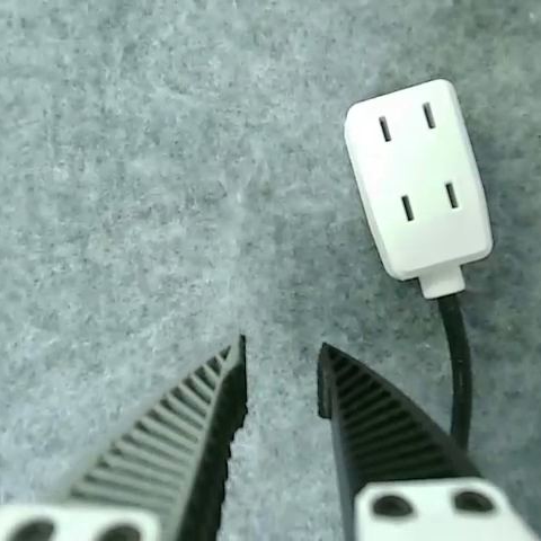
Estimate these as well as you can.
gripper opening for the white outlet socket at (417,182) ... 2.8 cm
physical length of the white outlet socket at (417,182) ... 4.4 cm
the white outlet socket at (417,182) distance to camera ... 12.3 cm
